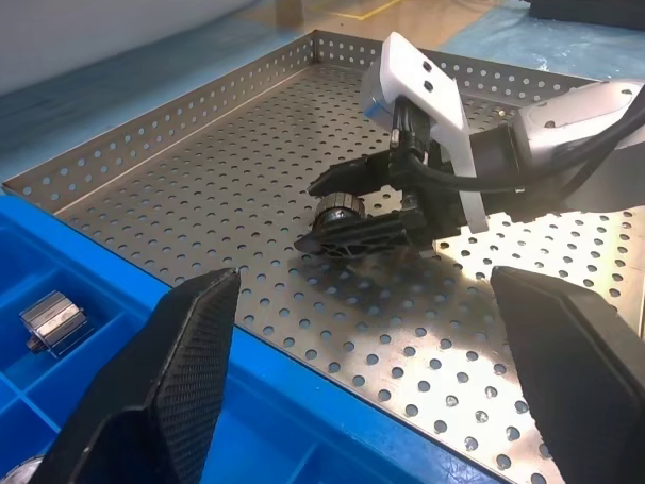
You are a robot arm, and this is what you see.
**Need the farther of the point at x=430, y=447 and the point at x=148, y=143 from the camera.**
The point at x=148, y=143.

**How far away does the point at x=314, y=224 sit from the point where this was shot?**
Around 27.6 centimeters.

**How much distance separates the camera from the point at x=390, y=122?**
Around 20.4 centimeters.

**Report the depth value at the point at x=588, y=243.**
Around 28.3 centimeters.

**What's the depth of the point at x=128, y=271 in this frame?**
Around 19.8 centimeters.

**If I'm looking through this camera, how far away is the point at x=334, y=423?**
Around 14.0 centimeters.

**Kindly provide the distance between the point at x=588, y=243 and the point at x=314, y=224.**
Around 18.8 centimeters.

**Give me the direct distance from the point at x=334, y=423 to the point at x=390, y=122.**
Around 13.9 centimeters.

